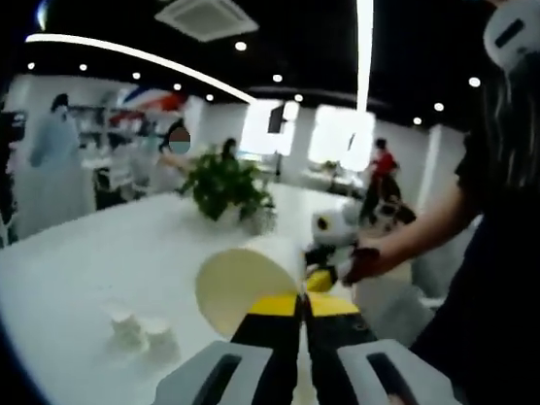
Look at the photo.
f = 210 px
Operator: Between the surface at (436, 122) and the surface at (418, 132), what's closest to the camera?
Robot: the surface at (436, 122)
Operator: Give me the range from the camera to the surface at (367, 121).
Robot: 4.7 m
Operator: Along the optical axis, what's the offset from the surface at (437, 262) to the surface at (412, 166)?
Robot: 3.4 m
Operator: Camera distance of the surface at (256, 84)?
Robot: 4.8 m
